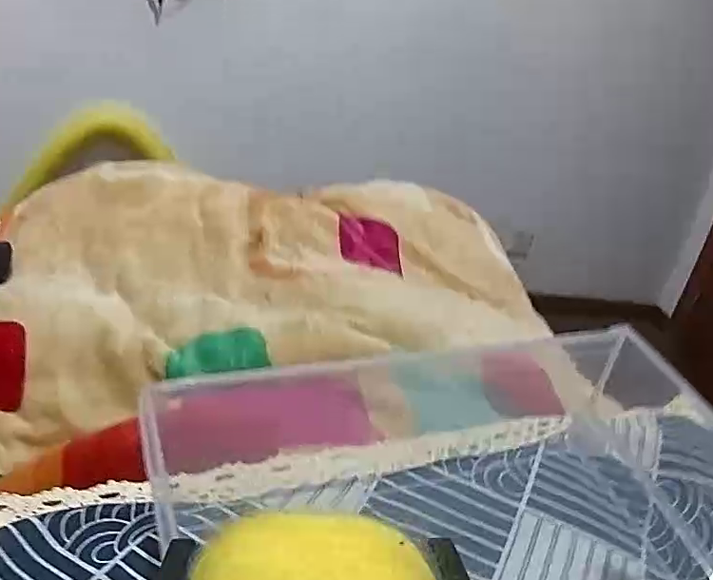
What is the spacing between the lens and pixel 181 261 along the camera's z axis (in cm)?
62.0

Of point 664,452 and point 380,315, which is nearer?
point 664,452

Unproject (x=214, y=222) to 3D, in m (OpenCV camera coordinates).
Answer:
(-0.163, -0.081, 0.666)

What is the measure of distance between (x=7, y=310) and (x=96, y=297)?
0.093m

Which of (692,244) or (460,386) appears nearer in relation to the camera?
(460,386)

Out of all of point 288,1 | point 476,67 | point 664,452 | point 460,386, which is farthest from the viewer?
point 476,67

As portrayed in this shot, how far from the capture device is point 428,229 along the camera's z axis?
799 mm

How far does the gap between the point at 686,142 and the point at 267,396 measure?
2203 mm

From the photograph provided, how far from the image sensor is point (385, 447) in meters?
0.284

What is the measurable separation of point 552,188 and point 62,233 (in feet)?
5.195

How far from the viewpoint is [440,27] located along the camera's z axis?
1448 millimetres

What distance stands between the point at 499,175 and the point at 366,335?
4.343 feet

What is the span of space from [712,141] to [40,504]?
2.426 m

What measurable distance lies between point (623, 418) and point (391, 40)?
1337mm

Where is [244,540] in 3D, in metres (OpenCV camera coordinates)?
(-0.018, 0.040, 0.087)

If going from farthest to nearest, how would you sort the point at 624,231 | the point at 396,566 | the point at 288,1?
the point at 624,231, the point at 288,1, the point at 396,566

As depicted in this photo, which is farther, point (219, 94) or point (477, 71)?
point (477, 71)

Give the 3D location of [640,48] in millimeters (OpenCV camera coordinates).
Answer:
(925, -834, 1654)

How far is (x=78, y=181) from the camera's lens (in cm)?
68.4

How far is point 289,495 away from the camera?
26.0cm

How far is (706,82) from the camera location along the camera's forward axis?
5.900ft

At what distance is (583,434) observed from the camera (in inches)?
12.89

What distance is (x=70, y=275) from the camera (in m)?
0.568
